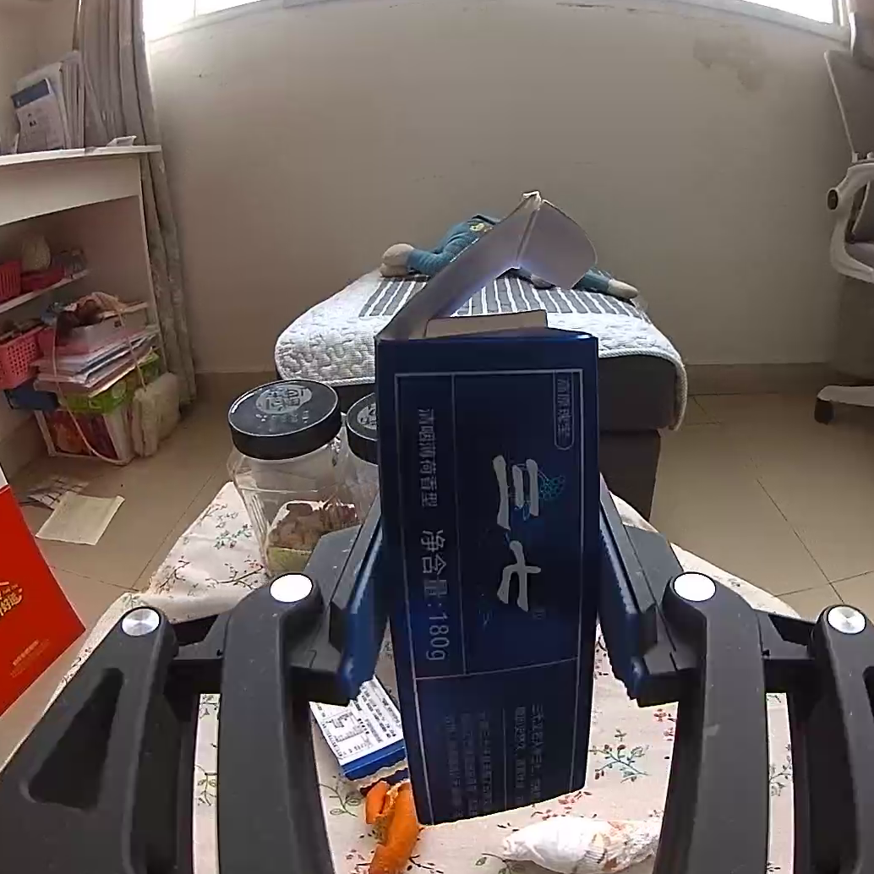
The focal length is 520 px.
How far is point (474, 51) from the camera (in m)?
1.067
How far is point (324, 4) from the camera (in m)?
1.009
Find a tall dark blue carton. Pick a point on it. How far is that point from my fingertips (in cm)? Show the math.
Where the fingertips would meet: pixel (492, 498), depth ≈ 13.1 cm
Tall dark blue carton: pixel (487, 406), depth ≈ 9.2 cm
Forward = object depth - fingertip depth = 9.2 - 13.1 = -3.9 cm
Right of the fingertips ≈ -0.1 cm
Down from the fingertips ≈ -2.7 cm
Total distance = √(forward² + right² + down²) = √((-3.9)² + (-0.1)² + (-2.7)²) = 4.7 cm
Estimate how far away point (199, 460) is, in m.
1.073
